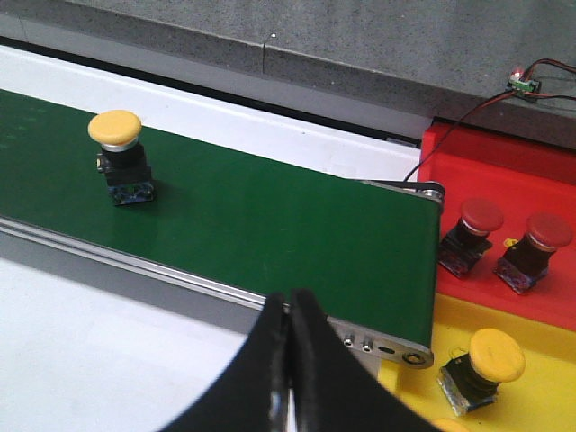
<question>fingertip offset to the yellow button seen at (x=497, y=357) in gripper frame? Reply in plain English.</question>
<answer>13.9 cm right, 13.1 cm down and 15.0 cm forward in the gripper frame.</answer>
<question>Up or down from the gripper's aim in the wrist cam: how far to the yellow tray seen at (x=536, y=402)? Tell me briefly.</question>
<answer>20.2 cm down.</answer>
<question>Tell me the sideways distance I'd have to cover to line up with the yellow tray. Tell me briefly.</question>
<answer>Roughly 19.7 cm right.</answer>
<question>How far in front of the end effector tip, along its axis, is the yellow tray? Tell me briefly.</question>
<answer>Around 18.3 cm to go.</answer>
